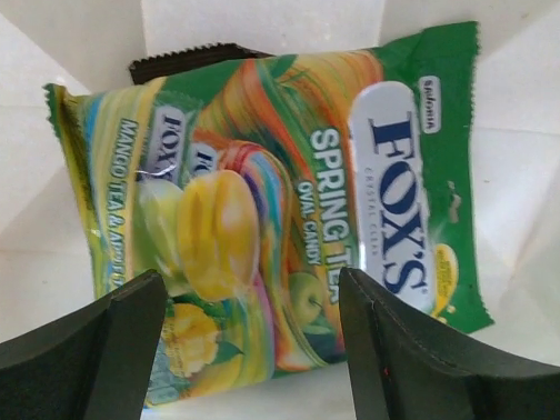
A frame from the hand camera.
Give me the direct distance from the surface at [159, 375] to the surface at [205, 213]. Answer in cm. 6.9cm
How far does the surface at [390, 225] lie from the point of view of this shot, in cm? 17.7cm
Let me know the depth of the surface at [353, 116]. Answer in cm. 16.4cm
